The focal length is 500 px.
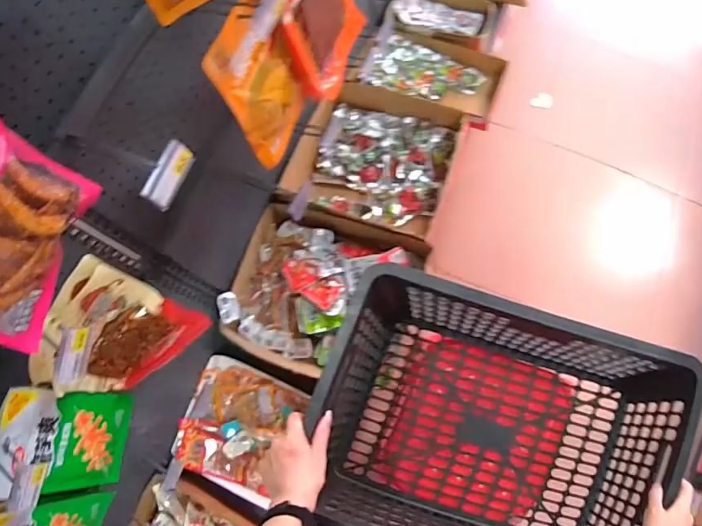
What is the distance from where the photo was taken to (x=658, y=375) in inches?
28.77

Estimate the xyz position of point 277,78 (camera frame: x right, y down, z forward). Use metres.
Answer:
(-0.105, -0.263, 0.676)

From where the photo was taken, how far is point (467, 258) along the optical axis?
4.927 ft

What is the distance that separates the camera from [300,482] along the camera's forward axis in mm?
530

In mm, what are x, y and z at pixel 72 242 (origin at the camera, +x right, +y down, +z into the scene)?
(-403, -26, 644)

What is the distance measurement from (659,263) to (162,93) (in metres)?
1.341

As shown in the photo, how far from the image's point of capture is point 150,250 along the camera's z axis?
78.4 centimetres

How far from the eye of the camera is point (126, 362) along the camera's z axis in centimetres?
60.1

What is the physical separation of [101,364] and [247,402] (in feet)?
1.802

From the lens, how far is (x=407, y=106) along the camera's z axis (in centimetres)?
123.1

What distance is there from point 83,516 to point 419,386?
57.1 cm

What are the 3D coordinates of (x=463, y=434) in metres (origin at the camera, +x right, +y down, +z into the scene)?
(0.183, 0.283, 0.775)

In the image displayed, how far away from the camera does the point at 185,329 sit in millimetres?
668

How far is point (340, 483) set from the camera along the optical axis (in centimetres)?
77.0

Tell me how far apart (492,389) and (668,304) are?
30.63 inches

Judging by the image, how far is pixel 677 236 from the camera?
1.268m
